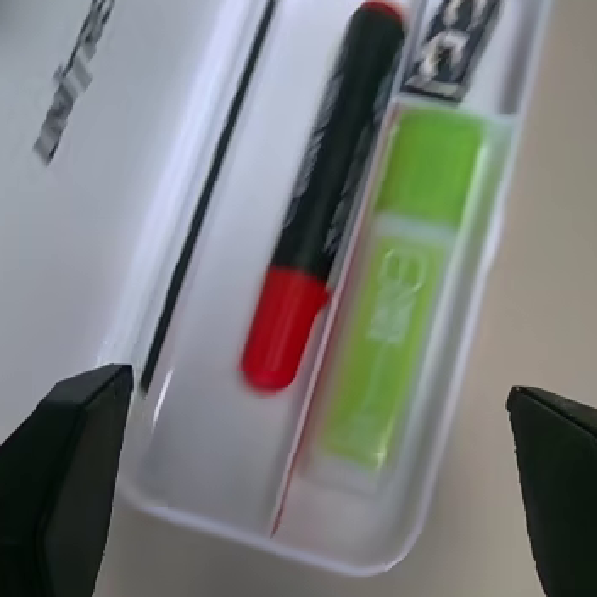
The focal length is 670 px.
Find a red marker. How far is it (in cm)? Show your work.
Position in the image: (294, 299)
Opposite edges: (266, 390), (382, 0)
Size in the image = √((382 − 266)² + (390 − 0)²) = 407 px
True size ≈ 12.2 cm
Depth = focal length × true size / size in the image = 670 × 12.2 / 407 = 20.1 cm
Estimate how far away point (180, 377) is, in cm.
19.4
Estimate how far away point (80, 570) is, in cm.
9.4
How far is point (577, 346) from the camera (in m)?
0.19
